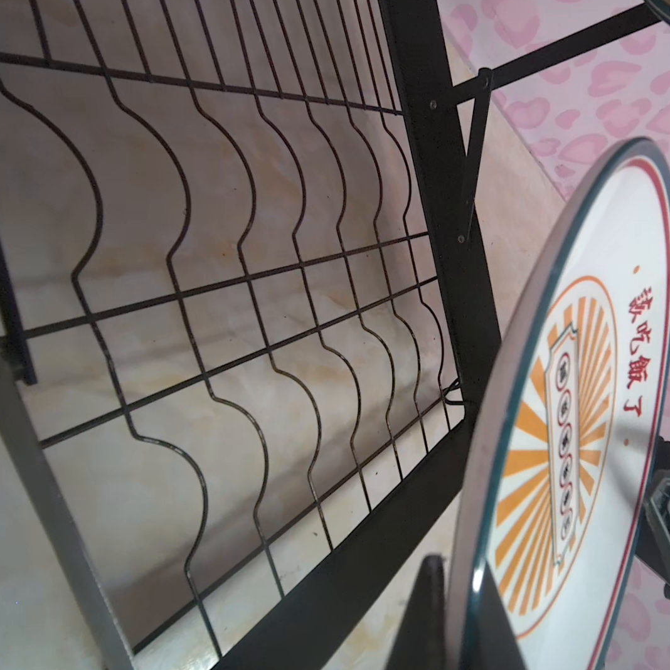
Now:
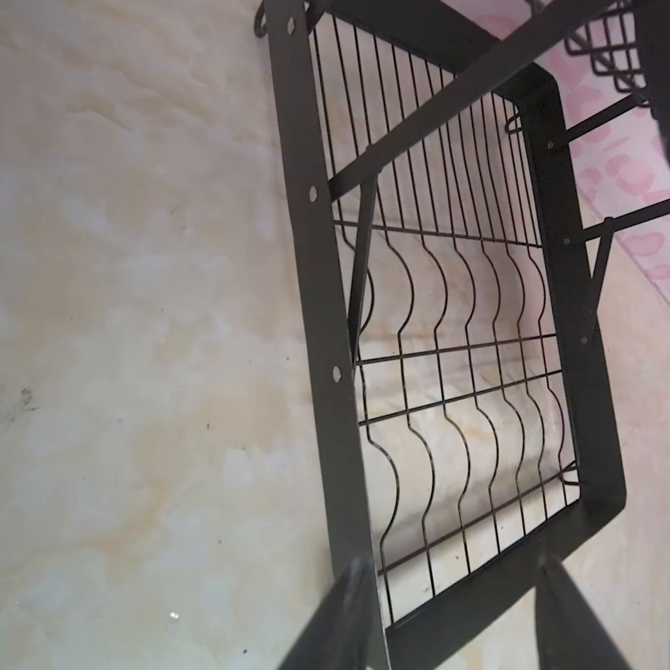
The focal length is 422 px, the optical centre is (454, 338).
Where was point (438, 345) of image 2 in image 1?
[247, 269]
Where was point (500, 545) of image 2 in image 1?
[371, 503]
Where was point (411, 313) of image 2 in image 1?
[187, 226]
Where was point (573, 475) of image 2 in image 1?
[457, 394]
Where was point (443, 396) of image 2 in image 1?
[267, 341]
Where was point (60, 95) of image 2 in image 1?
out of view
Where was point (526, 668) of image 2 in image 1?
hidden
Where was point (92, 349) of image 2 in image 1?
out of view
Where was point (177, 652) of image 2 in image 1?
out of view
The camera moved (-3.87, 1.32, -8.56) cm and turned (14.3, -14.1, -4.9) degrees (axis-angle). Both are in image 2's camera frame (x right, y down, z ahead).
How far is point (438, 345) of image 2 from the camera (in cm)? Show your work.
In image 1: (247, 269)
Lens distortion: small
Corrected for the turn = (247, 269) rotated by (-14.3, 14.1, 4.9) degrees = (368, 365)
Disparity in x = 368 - 438 = -70 px
Pixels from centre = 368 - 454 = -86 px
Depth = (focal length * move right - pixels from centre * move ahead) / disparity = (422 * (-3.87) - (-86) * (-8.56)) / (-70) = (-1633.14 - 736.16) / (-70) = -2369.3 / (-70) = 33.8 cm
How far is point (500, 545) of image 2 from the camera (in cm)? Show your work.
In image 1: (371, 503)
Lens distortion: small, but non-square pixels can throw off triangulation
Estimated depth ~ 35.6 cm
